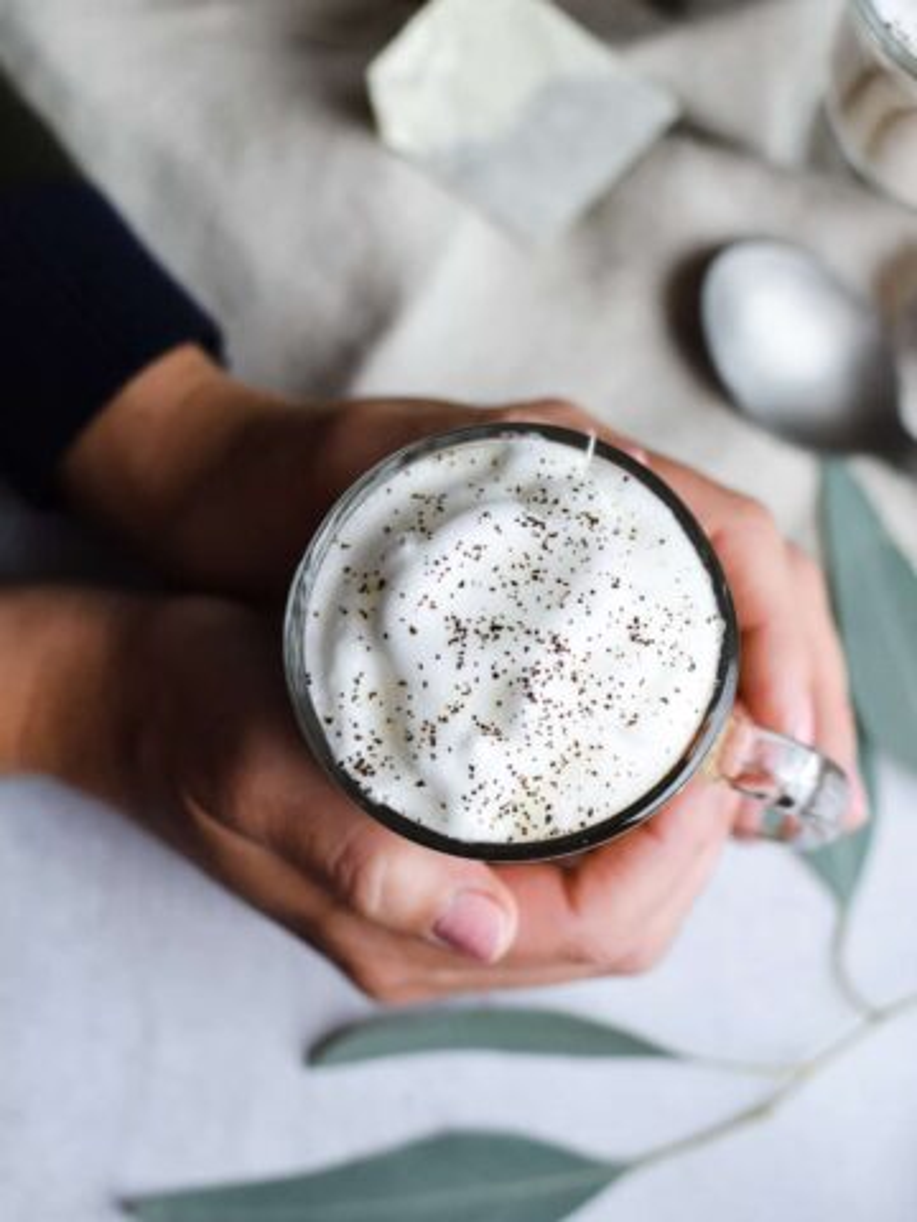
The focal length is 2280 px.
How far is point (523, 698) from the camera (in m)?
0.390
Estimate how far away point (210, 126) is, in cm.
55.5
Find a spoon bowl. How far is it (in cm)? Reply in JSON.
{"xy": [801, 350], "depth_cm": 54.1}
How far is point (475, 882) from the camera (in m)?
0.446
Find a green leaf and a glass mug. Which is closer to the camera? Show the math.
Green leaf: pixel (480, 1037), depth ≈ 50.9 cm
Glass mug: pixel (711, 749), depth ≈ 41.1 cm
Comparison: 41.1 < 50.9
Closer to the camera: glass mug
